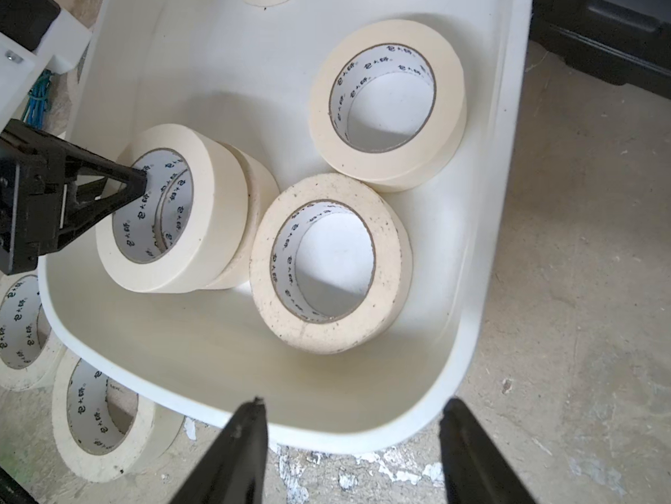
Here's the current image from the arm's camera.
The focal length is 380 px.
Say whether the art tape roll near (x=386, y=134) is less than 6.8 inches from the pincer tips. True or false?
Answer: False
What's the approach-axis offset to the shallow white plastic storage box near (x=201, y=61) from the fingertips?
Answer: 35 centimetres
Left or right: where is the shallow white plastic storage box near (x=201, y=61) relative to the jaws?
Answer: Left
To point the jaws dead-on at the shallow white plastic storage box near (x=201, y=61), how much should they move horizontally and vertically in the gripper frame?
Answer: 15 centimetres to the left, 4 centimetres up
